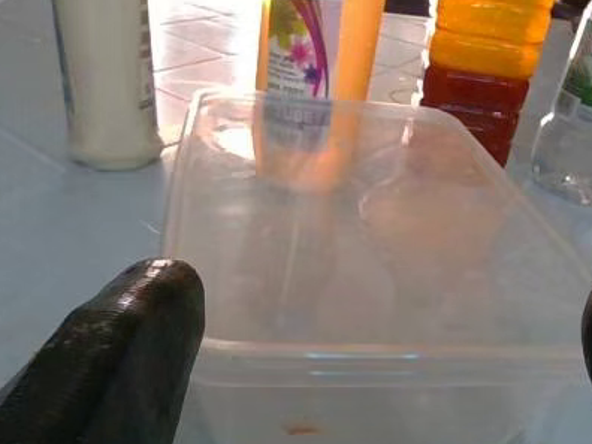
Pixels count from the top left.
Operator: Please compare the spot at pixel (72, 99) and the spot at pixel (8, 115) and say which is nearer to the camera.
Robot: The spot at pixel (72, 99) is closer to the camera.
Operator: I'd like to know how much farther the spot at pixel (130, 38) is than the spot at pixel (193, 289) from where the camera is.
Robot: That's about 18.0 cm.
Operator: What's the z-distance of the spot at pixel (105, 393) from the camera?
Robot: Close to 6.5 cm.
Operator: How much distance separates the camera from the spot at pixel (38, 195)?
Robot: Depth: 28.0 cm.
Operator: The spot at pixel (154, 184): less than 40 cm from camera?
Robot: yes
